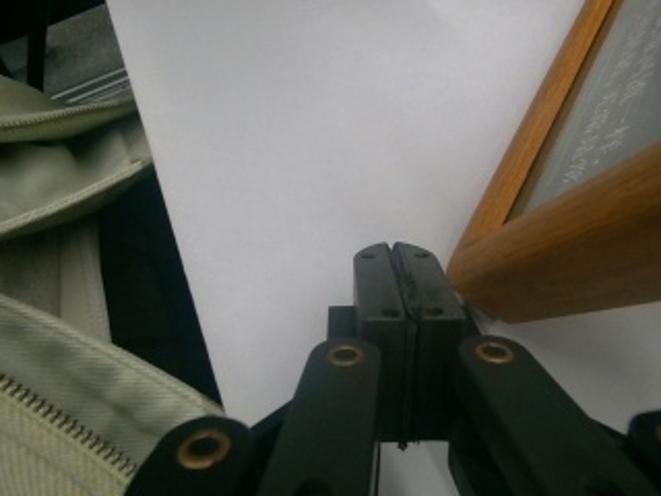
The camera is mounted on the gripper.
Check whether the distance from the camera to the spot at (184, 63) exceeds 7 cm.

Yes

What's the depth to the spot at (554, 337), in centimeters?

11.2 cm

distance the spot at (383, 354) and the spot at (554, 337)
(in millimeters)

61 mm

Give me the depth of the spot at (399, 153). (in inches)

5.7 in

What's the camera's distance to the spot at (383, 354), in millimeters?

76 mm

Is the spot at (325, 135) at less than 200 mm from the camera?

Yes

